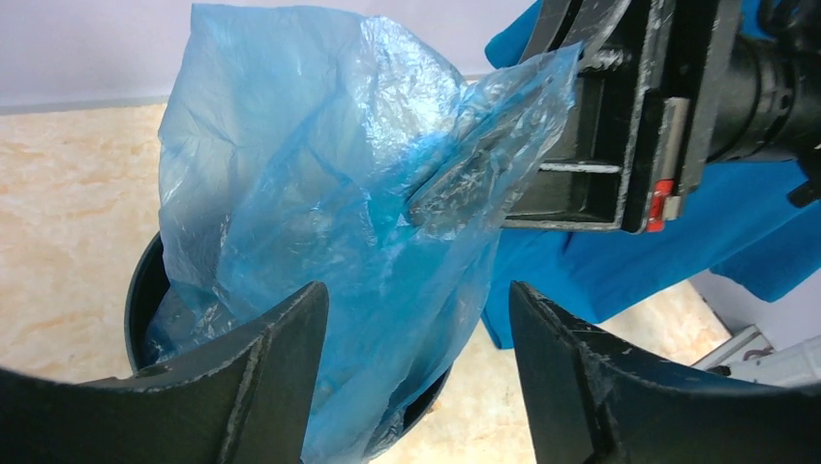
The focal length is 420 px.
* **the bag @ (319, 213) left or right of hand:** Left.
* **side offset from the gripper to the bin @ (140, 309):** 0.173 m to the left.
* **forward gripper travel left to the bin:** 0.048 m.
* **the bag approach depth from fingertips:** 0.026 m.
